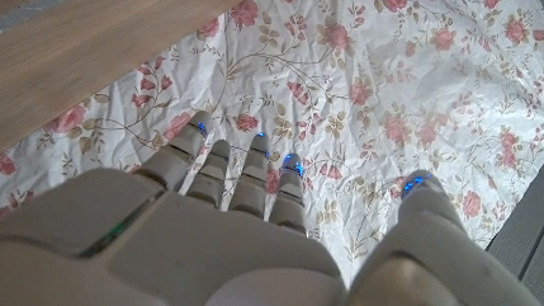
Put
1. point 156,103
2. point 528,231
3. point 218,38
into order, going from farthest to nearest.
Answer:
point 528,231
point 218,38
point 156,103

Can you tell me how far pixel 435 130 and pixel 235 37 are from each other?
1.721 ft

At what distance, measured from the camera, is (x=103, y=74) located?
425 millimetres

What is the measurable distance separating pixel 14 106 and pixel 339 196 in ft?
1.815

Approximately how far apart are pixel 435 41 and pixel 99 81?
29.47 inches

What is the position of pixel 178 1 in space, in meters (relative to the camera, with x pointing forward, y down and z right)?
(0.391, -0.195, -0.131)

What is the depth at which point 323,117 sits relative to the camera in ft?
1.999

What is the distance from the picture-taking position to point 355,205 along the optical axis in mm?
635

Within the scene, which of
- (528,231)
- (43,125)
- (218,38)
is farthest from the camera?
(528,231)

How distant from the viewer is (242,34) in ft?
1.876

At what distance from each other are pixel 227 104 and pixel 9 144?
335mm

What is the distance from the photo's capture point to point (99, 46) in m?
0.350

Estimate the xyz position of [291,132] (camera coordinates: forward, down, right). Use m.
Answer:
(0.583, -0.039, 0.039)

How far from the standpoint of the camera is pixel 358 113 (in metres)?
0.639

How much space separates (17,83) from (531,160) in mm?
1137

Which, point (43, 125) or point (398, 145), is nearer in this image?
point (43, 125)

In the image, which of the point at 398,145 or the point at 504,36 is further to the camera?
the point at 504,36

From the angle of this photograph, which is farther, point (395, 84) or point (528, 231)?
point (528, 231)

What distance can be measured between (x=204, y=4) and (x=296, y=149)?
0.977 ft

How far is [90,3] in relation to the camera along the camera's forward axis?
272 mm

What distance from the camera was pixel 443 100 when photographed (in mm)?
707

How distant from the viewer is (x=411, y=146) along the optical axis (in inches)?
26.22

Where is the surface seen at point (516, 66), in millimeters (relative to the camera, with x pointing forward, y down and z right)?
(793, -224, 687)
